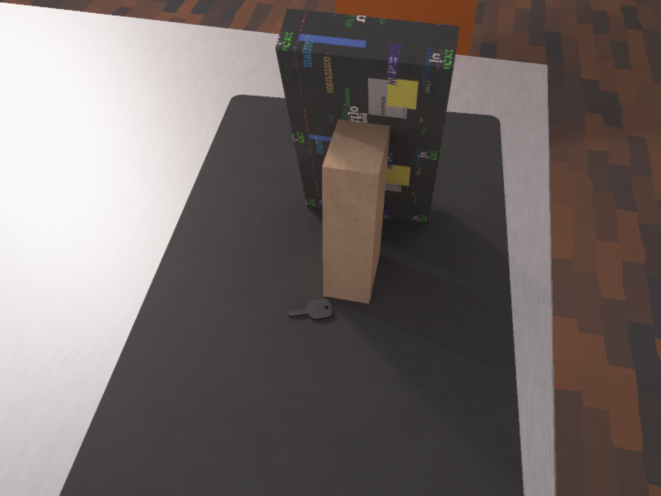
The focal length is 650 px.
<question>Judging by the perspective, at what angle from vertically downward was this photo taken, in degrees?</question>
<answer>43°.</answer>
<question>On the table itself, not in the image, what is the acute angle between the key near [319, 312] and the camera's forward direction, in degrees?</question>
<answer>79°.</answer>
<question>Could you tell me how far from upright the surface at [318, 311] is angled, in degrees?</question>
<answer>90°.</answer>
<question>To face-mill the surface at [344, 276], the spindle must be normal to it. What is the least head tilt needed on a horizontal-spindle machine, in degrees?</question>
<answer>0°.</answer>
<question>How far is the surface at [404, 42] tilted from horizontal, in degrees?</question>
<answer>19°.</answer>
